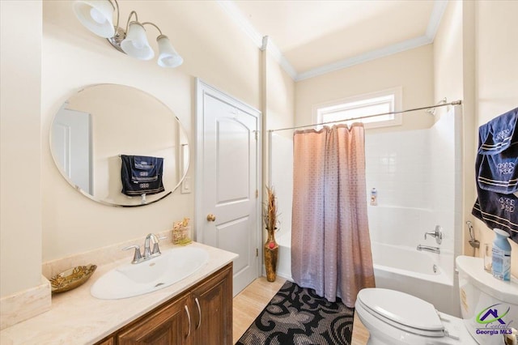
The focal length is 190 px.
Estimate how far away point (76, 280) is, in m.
0.86
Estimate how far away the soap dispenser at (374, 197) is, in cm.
256.8
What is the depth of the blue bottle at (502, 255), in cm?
94.1
